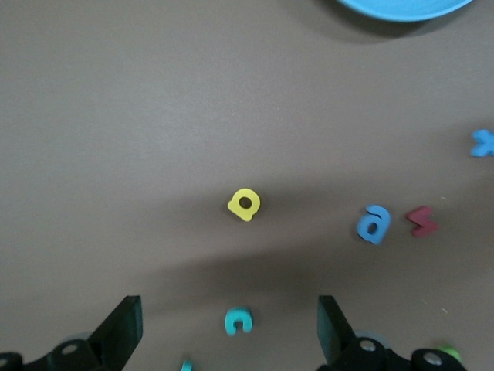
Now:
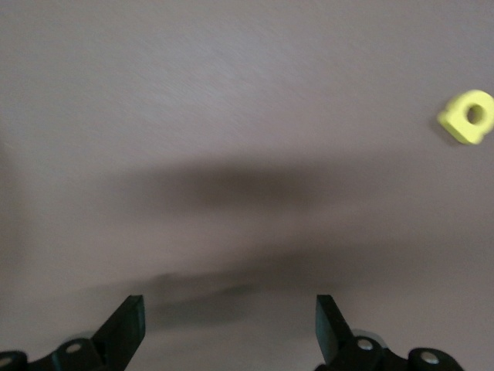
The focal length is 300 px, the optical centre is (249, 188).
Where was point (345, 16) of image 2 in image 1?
[157, 146]
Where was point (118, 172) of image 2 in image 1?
[17, 247]
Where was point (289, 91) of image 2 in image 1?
[125, 192]
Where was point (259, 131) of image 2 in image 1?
[108, 217]
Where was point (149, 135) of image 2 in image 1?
[36, 222]
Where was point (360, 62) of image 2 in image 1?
[170, 173]
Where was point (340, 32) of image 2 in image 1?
[155, 155]
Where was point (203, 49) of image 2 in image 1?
[69, 169]
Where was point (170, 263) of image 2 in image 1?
[54, 305]
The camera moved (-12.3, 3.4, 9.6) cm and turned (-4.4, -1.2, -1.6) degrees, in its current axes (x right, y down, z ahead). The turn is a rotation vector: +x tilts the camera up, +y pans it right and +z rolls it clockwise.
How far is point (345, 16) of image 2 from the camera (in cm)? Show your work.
In image 1: (157, 146)
Lens distortion: small
Without the rotation = (157, 146) rotated by (4.4, 1.2, 1.6) degrees = (164, 120)
Disparity in x = 164 - 345 = -181 px
Pixels from centre = 164 - 249 = -85 px
Depth = (focal length * move right - pixels from centre * move ahead) / disparity = (300 * (-12.3) - (-85) * 9.6) / (-181) = (-3690 - (-816)) / (-181) = -2874 / (-181) = 15.9 cm
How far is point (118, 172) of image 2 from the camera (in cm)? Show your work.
In image 1: (17, 247)
Lens distortion: small
Without the rotation = (17, 247) rotated by (4.4, 1.2, 1.6) degrees = (28, 216)
Disparity in x = 28 - 118 = -90 px
Pixels from centre = 28 - 249 = -221 px
Depth = (focal length * move right - pixels from centre * move ahead) / disparity = (300 * (-12.3) - (-221) * 9.6) / (-90) = (-3690 - (-2121.6)) / (-90) = -1568.4 / (-90) = 17.4 cm
